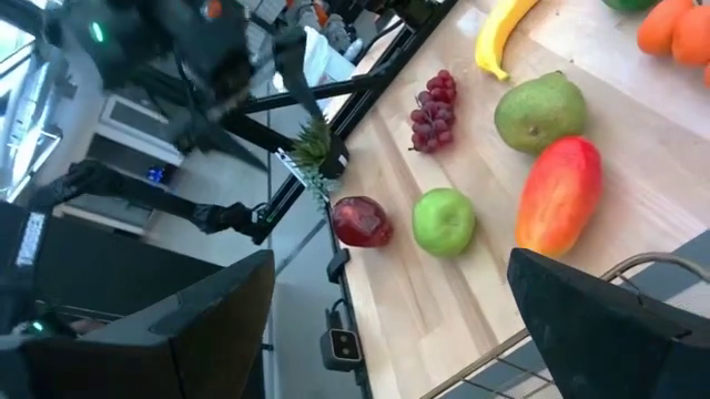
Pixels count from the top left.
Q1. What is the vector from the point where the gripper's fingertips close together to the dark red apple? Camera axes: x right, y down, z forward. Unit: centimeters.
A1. (-0.4, 0.8, 39.1)

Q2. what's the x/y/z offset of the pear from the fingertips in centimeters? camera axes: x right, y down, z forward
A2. (16.1, -10.4, 22.2)

